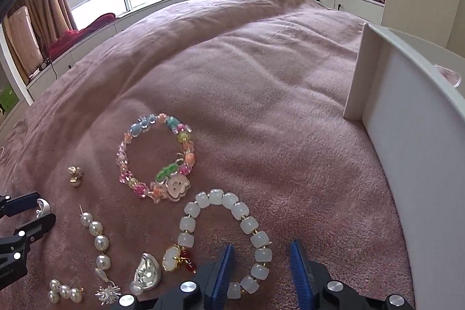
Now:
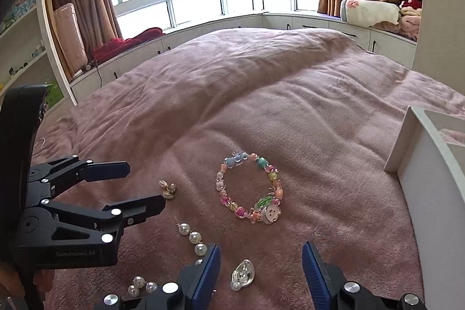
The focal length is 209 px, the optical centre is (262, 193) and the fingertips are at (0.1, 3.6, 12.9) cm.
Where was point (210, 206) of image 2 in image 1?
[111, 187]
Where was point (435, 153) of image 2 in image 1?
[413, 72]
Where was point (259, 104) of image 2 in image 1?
[182, 60]
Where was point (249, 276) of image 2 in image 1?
[154, 274]
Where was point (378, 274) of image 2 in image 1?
[339, 265]
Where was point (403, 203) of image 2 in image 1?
[373, 158]
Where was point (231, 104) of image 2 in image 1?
[155, 67]
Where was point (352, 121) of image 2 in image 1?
[299, 65]
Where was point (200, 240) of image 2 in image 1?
[100, 232]
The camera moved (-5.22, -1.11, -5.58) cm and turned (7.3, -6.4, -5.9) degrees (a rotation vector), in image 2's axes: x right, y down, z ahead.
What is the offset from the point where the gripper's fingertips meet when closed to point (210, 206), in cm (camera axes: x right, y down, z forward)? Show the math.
In image 1: (111, 187)
Lens distortion: too large to triangulate
Depth: about 20.2 cm
Right of the camera = (x - centre x) * depth / focal length = (210 - 262) * 20.2 / 209 = -5.0 cm
Down from the camera = (y - centre y) * depth / focal length = (206 - 193) * 20.2 / 209 = 1.3 cm
From the fingertips = (right, down, depth) - fingertips = (-5.0, 1.3, 20.2) - (0.1, 3.6, 12.9) = (-5.1, -2.3, 7.3) cm
Between the fingers? no
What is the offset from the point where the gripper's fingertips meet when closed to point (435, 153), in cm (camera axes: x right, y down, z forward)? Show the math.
In image 1: (413, 72)
Lens distortion: too large to triangulate
Depth: about 13.2 cm
Right of the camera: about 15.0 cm
Down from the camera: about -3.5 cm
From the fingertips = (right, down, depth) - fingertips = (15.0, -3.5, 13.2) - (0.1, 3.6, 12.9) = (14.9, -7.1, 0.3) cm
Between the fingers? no
